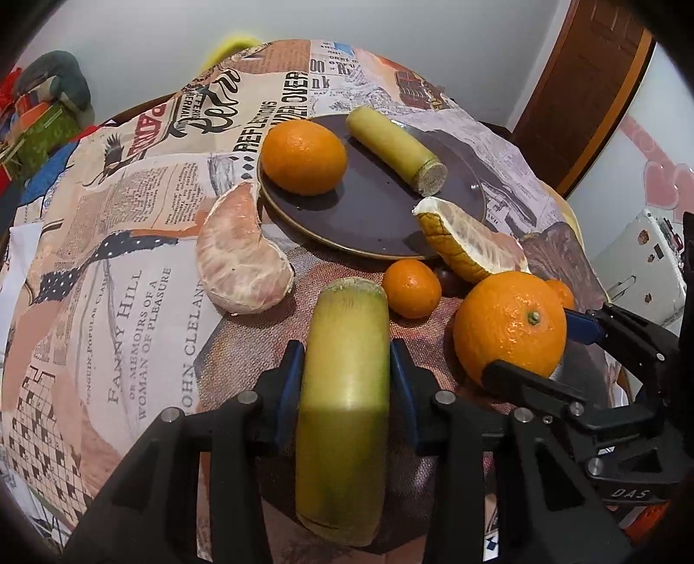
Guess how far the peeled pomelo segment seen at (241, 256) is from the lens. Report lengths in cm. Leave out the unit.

12.6

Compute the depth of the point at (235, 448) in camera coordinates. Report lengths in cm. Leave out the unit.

5.5

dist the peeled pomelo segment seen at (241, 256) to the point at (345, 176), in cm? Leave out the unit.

12.3

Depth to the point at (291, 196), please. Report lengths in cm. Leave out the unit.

18.0

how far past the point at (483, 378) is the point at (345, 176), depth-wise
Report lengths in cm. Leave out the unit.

10.4

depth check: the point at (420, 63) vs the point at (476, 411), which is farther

point at (420, 63)

